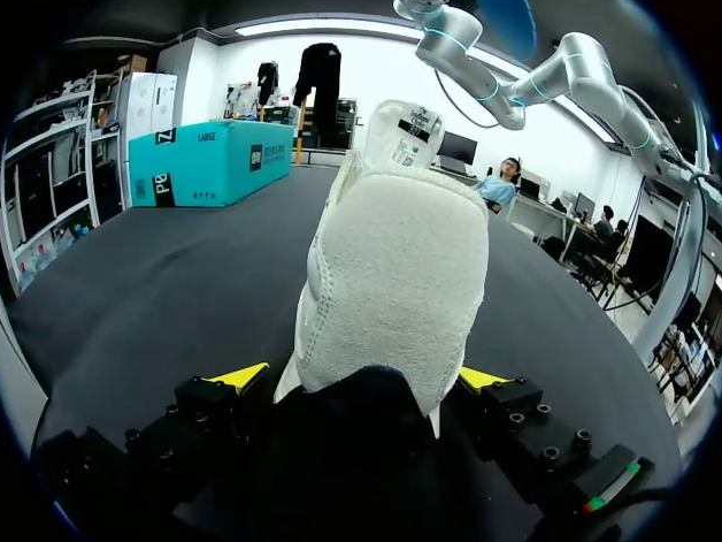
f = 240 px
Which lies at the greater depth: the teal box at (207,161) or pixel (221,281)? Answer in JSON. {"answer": "teal box at (207,161)"}
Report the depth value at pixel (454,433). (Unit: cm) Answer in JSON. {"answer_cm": 10.1}
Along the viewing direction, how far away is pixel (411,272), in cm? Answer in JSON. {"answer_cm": 7.5}
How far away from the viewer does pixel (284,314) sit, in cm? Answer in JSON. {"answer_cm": 17.7}
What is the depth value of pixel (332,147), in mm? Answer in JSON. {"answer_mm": 2562}
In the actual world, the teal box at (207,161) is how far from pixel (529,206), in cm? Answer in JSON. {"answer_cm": 387.9}
